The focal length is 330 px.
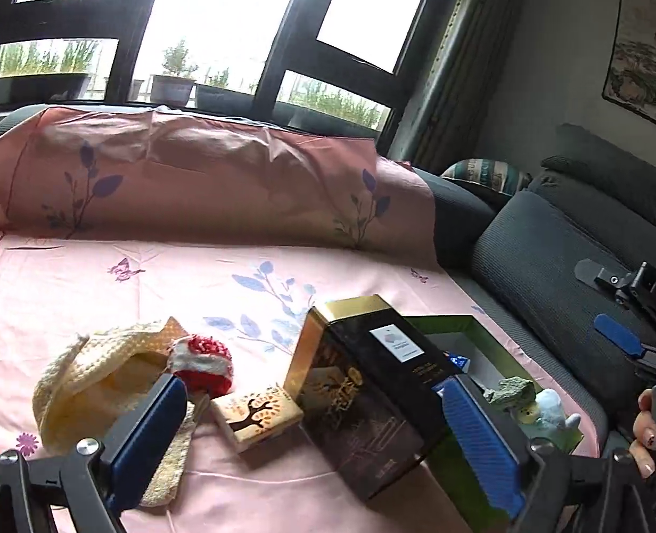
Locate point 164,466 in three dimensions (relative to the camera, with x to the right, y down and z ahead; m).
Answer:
(-0.128, 0.154, 0.196)

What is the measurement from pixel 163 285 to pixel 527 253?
2.921 ft

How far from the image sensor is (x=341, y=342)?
0.812ft

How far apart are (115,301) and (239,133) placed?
0.420m

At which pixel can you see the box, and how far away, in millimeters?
(455, 324), 466 millimeters

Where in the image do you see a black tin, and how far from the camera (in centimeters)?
[370,395], 22.1 centimeters

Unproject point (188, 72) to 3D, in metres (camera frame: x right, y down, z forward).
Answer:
(-0.531, -0.766, 1.029)

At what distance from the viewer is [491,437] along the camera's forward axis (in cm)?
7.3

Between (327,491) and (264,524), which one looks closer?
(264,524)

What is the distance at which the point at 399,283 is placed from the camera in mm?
658

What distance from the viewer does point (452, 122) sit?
127.0cm

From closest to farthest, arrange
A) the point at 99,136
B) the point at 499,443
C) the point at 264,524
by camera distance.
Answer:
1. the point at 499,443
2. the point at 264,524
3. the point at 99,136

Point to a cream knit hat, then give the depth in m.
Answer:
(104, 380), 0.221 m

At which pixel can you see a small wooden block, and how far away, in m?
(259, 411), 0.267 m

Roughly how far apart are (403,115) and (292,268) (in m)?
1.256

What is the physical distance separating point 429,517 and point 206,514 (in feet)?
0.663

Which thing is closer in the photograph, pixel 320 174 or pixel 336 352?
pixel 336 352

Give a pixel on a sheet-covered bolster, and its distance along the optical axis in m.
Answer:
(190, 178), 0.536 m

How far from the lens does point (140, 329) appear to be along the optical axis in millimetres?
253

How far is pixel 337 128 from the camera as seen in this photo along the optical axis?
144.0 centimetres

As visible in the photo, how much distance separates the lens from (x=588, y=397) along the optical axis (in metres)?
0.546

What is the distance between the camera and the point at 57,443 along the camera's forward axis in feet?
0.548
